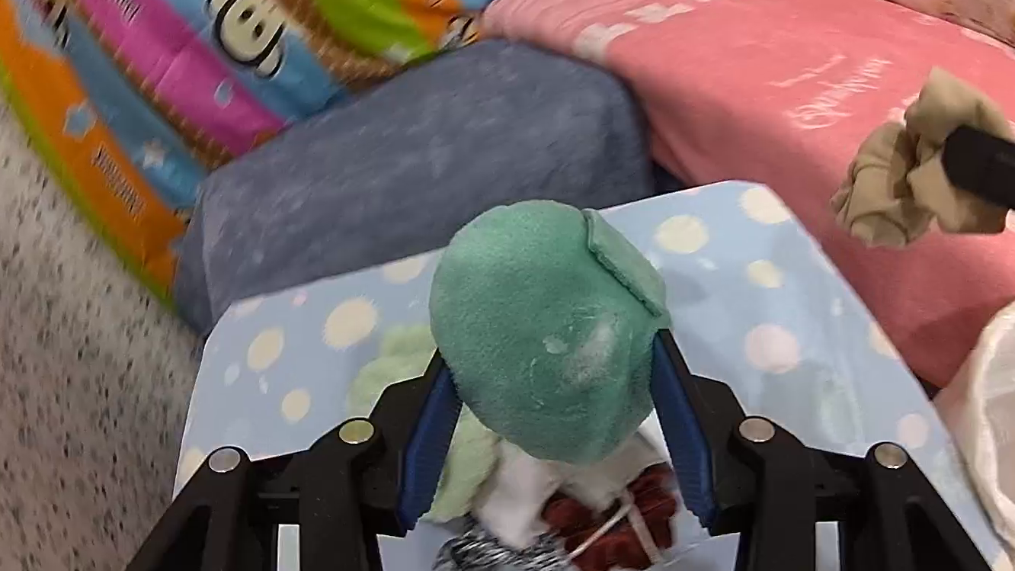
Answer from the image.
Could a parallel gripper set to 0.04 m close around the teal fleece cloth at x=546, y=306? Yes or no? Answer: no
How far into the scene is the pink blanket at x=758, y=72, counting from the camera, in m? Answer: 0.573 m
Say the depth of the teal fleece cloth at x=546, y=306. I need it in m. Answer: 0.103 m
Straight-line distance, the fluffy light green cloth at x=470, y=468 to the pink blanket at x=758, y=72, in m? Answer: 0.578 m
